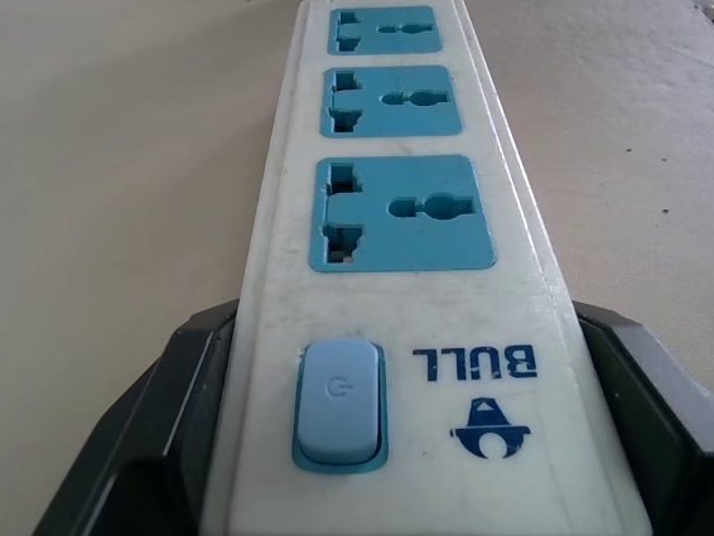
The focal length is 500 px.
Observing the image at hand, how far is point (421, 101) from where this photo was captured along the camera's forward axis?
12.5cm

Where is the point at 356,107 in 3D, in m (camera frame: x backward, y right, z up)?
(-0.119, 0.000, 0.038)

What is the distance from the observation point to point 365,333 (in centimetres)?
7.7

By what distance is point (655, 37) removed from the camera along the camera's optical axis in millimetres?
208

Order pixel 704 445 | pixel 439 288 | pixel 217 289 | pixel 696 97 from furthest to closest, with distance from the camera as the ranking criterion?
1. pixel 696 97
2. pixel 217 289
3. pixel 439 288
4. pixel 704 445

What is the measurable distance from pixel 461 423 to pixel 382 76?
0.093 metres

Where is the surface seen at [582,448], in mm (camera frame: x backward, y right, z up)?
(-66, 30, -24)

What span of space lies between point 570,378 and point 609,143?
0.401 ft

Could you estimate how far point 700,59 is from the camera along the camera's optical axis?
0.196 meters

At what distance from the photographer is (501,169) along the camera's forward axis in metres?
0.103

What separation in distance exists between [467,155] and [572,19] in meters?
0.163

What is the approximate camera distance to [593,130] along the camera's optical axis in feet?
0.561

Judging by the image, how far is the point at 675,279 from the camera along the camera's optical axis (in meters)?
0.126

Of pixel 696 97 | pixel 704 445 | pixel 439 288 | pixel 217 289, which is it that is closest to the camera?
pixel 704 445

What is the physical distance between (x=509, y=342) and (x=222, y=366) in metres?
0.043

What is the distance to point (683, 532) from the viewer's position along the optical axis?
6.0 centimetres

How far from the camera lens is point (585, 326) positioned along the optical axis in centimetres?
7.7

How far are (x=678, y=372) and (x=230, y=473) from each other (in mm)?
61

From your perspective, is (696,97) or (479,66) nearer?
(479,66)

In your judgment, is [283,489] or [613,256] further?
[613,256]

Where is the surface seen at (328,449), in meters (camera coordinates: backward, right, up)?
(-0.064, -0.004, -0.023)

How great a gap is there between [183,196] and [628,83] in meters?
0.166

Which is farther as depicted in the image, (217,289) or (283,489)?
(217,289)
